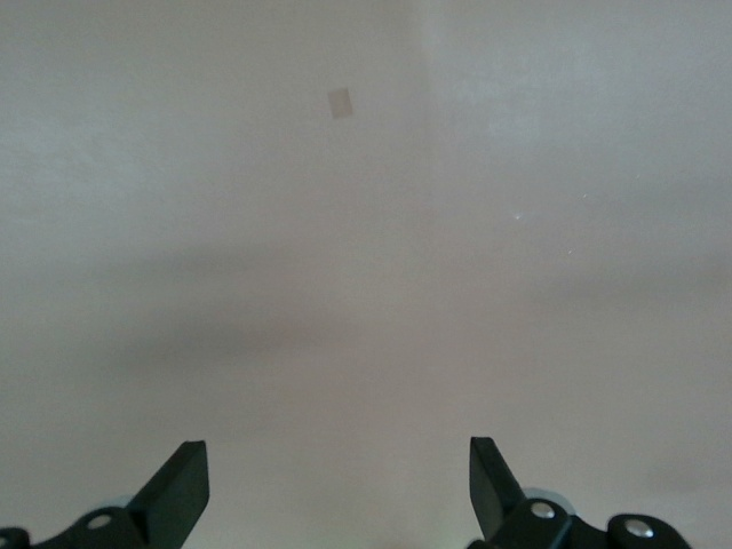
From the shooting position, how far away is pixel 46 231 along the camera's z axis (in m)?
0.522

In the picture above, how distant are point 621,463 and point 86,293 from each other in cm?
75.3

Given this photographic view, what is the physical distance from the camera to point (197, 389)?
0.579 m

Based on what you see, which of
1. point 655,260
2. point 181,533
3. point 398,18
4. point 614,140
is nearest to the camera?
point 181,533

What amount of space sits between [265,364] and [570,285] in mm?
399

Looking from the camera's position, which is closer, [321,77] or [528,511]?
[528,511]

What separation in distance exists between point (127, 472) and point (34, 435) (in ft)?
0.425

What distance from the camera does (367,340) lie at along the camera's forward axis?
56.7 cm

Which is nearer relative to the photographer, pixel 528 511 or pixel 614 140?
pixel 528 511

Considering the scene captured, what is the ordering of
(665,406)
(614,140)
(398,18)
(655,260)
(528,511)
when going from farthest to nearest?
(665,406) > (655,260) > (614,140) > (398,18) > (528,511)

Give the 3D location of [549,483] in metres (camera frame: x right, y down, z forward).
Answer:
(0.258, 0.292, 0.630)

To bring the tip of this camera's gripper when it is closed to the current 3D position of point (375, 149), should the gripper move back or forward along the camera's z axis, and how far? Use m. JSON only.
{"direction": "forward", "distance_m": 0.342}

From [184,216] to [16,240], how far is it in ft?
0.670

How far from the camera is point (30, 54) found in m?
0.472

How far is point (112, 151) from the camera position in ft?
1.641

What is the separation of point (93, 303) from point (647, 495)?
2.646 feet

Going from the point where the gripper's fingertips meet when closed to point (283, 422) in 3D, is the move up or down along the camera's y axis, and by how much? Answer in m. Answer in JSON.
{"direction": "down", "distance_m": 0.130}

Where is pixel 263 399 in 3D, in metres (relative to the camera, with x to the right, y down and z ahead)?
(-0.140, 0.159, 0.585)

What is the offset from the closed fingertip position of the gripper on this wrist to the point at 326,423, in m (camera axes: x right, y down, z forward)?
(-0.048, 0.132, 0.432)

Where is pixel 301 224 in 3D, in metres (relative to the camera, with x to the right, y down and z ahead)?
(-0.081, -0.065, 0.527)

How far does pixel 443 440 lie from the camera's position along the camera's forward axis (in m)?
0.608

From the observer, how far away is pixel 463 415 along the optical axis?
59.8 centimetres

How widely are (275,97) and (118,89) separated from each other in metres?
0.172

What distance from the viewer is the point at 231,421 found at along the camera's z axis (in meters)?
0.593

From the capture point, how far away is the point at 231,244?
1.743ft

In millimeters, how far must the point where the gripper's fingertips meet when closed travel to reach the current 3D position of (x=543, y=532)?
84
